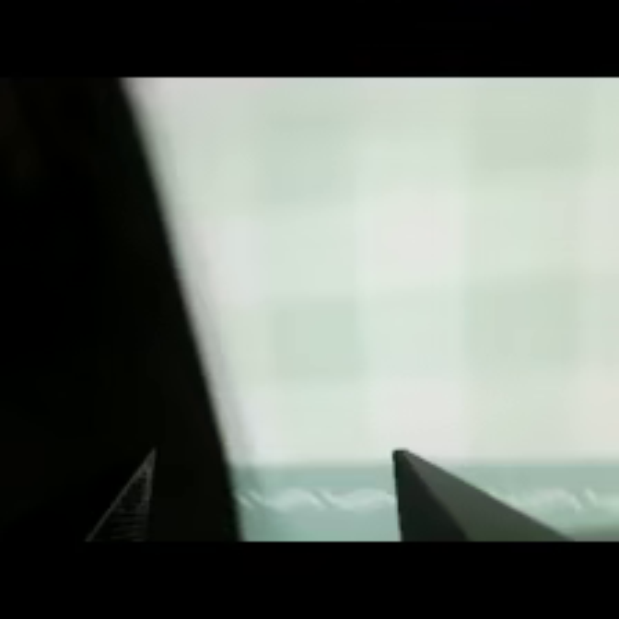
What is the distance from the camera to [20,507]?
342mm

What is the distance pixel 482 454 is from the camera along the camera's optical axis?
0.286 metres

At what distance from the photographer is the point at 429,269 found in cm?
27.0

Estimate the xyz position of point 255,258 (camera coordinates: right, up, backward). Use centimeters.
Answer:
(-0.6, 4.0, -29.3)

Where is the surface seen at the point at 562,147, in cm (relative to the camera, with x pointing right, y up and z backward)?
(11.2, 7.5, -24.4)

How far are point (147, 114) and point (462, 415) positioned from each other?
0.642 ft

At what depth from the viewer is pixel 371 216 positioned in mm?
272

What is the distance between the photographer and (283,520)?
0.328 m

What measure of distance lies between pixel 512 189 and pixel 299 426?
14.2cm

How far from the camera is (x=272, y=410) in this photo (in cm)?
30.9

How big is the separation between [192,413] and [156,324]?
4.8 cm

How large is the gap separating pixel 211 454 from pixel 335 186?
148 mm

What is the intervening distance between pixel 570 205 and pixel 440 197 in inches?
1.93

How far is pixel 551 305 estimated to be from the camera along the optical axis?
25.8 cm

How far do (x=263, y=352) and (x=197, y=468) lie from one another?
75mm

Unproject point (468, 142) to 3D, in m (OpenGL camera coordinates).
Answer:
(0.080, 0.080, -0.253)

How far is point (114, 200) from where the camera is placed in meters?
0.301

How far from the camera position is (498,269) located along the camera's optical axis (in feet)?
0.855
